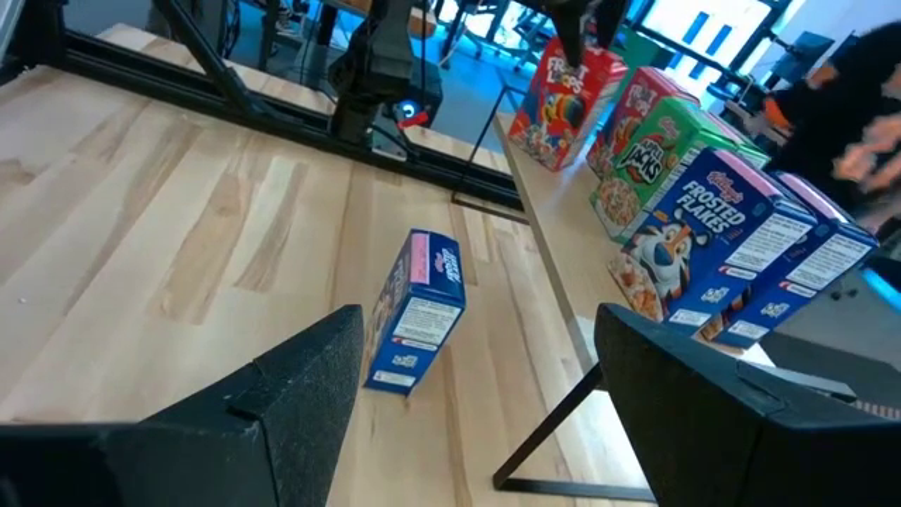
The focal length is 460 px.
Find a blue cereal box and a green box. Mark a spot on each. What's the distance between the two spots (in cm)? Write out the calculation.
Blue cereal box: at (721, 226), depth ≈ 29.5 cm
Green box: at (677, 131), depth ≈ 38.3 cm
Gap across the image ≈ 8.6 cm
Depth gap = 38.3 - 29.5 = 8.8 cm
Distance = √(gap across the image² + depth gap²) = √(8.6² + 8.8²) = 12.3 cm
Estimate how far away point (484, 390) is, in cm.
42.7
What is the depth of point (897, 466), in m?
0.044
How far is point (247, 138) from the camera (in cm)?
58.4
